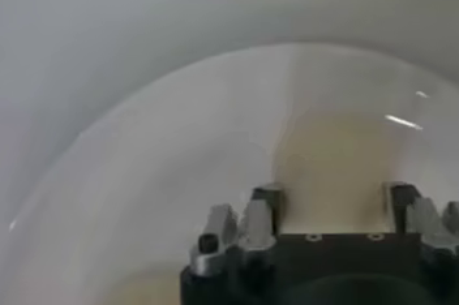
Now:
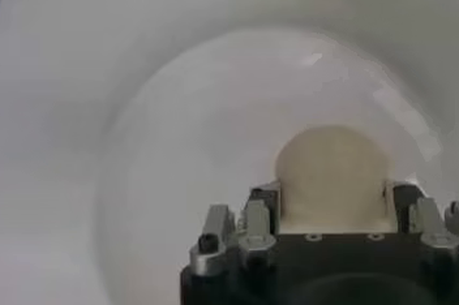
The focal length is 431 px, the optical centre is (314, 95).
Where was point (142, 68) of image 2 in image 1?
[55, 128]
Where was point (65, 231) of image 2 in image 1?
out of view
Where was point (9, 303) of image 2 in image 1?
out of view
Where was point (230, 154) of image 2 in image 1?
hidden
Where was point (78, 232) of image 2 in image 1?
out of view
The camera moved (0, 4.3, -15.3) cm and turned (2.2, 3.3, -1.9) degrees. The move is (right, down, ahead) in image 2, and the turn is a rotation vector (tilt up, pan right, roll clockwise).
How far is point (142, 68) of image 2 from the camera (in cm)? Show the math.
Same point in image 1: (55, 128)
Lens distortion: small
Corrected for the turn = (55, 128) rotated by (-2.2, -3.3, 1.9) degrees = (18, 137)
Disparity in x = 18 - 142 = -124 px
Pixels from centre = 18 - 314 = -296 px
Depth = (focal length × move right - pixels from centre × move ahead) / disparity = (431 × 0 - (-296) × (-15.3)) / (-124) = (0 - 4528.8) / (-124) = -4528.8 / (-124) = 36.5 cm
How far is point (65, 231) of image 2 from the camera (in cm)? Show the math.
Same point in image 1: out of view, so can't triangulate
Depth by eye ≈ 34.6 cm
